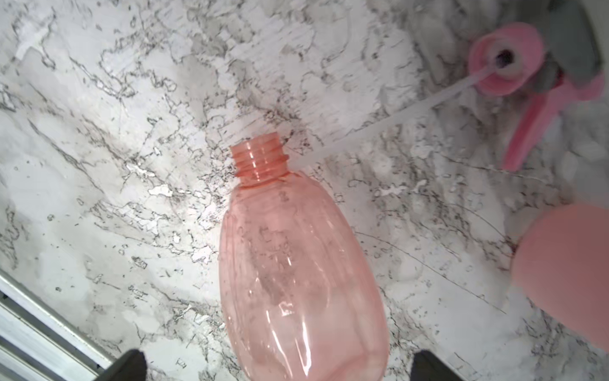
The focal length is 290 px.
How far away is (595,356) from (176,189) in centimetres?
45.2

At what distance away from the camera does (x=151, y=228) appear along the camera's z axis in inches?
6.77

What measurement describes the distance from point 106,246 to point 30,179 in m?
0.05

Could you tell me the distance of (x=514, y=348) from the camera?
0.29 m

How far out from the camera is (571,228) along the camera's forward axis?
216 mm

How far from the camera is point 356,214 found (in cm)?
19.9

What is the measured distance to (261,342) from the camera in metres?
0.12

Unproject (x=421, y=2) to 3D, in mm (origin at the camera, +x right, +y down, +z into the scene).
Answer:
(61, -92, 162)

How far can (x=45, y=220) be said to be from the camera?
156 mm

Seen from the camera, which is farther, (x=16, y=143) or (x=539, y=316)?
(x=539, y=316)

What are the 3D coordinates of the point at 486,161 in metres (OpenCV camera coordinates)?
(0.123, -0.017, 0.206)

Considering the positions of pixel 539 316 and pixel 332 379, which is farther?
pixel 539 316

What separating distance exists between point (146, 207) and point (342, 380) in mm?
141

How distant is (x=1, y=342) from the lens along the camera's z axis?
0.580ft

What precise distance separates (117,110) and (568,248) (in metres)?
0.30

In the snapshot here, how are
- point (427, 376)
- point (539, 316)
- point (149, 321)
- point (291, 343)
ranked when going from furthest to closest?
point (539, 316)
point (149, 321)
point (291, 343)
point (427, 376)

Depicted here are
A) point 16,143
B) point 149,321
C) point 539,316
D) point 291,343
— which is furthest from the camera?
point 539,316

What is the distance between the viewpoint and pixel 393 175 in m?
0.20

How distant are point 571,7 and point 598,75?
0.149 ft

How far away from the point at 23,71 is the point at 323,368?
0.20 meters

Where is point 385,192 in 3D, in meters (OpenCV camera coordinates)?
(0.054, 0.002, 0.198)

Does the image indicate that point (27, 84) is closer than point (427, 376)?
No

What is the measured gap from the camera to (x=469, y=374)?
11.59 inches
